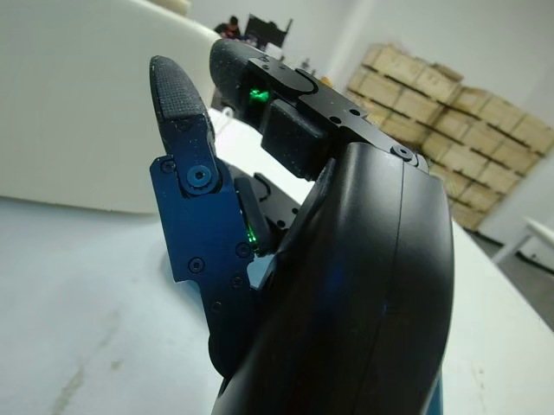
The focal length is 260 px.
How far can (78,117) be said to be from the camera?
0.572 ft

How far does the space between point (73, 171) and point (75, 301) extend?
0.095 meters

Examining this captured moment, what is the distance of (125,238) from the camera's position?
8.32 inches

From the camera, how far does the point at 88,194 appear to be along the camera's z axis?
0.207 metres

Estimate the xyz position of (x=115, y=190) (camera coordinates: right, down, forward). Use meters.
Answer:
(-0.125, -0.011, 0.212)

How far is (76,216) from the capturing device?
208 mm

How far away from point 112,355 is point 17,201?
145 millimetres

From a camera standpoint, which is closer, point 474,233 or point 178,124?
point 178,124

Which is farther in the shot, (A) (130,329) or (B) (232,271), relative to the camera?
(A) (130,329)

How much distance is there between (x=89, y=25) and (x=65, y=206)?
0.138 m

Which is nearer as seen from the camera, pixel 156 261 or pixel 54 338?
pixel 54 338

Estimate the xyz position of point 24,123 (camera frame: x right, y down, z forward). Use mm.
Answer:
(-159, -53, 166)

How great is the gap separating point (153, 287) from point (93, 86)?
0.141 meters

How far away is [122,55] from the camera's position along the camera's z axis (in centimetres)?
16.2

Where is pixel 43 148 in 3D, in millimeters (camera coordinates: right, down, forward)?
(-156, -39, 178)

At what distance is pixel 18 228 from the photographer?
178mm

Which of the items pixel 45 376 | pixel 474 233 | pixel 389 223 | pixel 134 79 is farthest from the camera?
pixel 474 233

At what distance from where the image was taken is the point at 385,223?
60 mm

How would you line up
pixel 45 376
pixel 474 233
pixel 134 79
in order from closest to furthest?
pixel 45 376 < pixel 134 79 < pixel 474 233

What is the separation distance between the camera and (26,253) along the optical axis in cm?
16.7

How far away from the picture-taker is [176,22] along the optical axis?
0.521ft

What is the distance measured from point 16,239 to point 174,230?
0.176m
